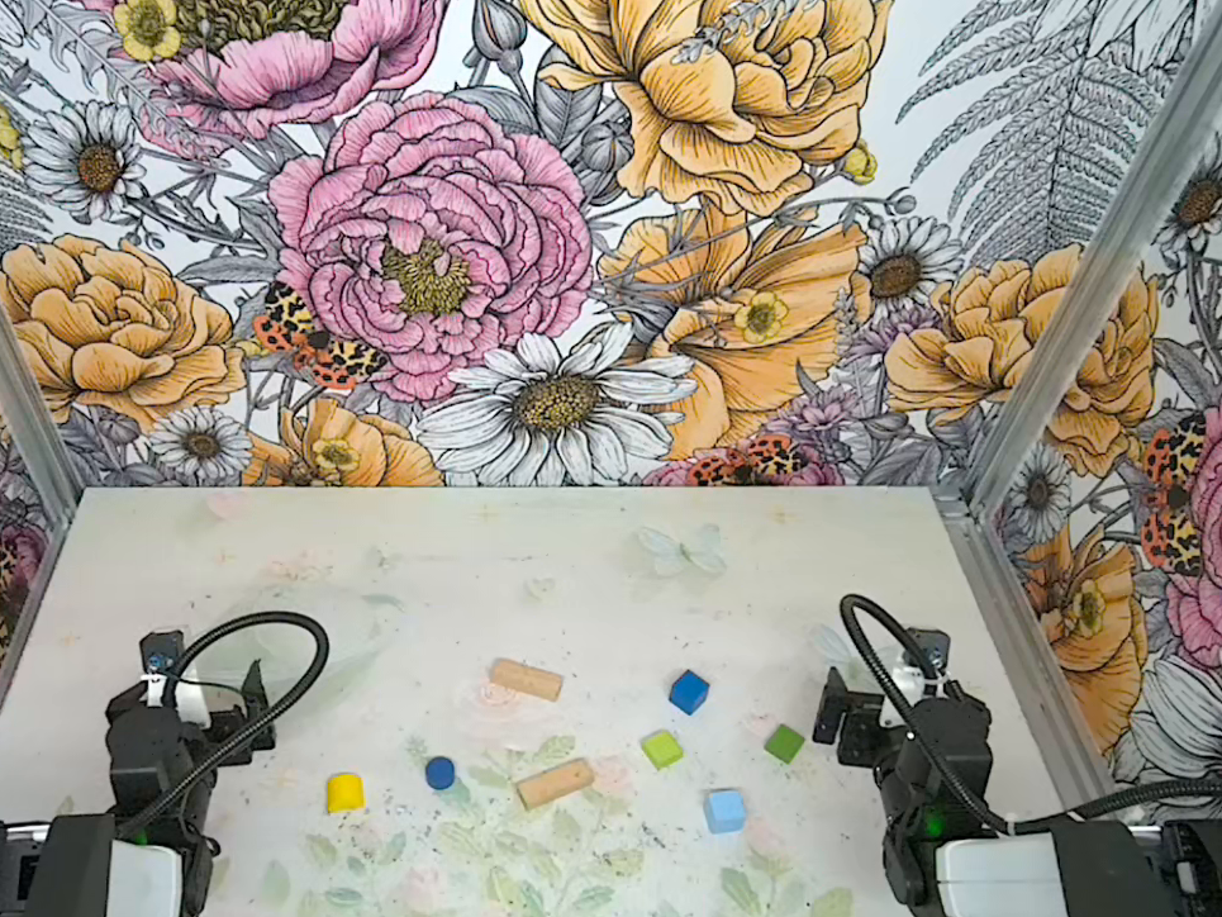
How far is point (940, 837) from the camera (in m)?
0.709
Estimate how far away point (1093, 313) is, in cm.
104.3
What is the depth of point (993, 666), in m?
1.077
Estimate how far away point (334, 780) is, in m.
0.967
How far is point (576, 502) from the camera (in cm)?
123.0
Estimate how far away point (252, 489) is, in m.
1.255
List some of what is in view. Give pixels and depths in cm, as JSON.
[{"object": "yellow wooden block", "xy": [345, 792], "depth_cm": 96.0}, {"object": "dark green wooden cube", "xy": [785, 741], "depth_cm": 100.9}]
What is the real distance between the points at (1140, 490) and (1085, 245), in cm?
26.7
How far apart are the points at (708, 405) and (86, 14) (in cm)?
75.5
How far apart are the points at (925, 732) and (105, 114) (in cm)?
89.7
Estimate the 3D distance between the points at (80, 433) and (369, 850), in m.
0.642
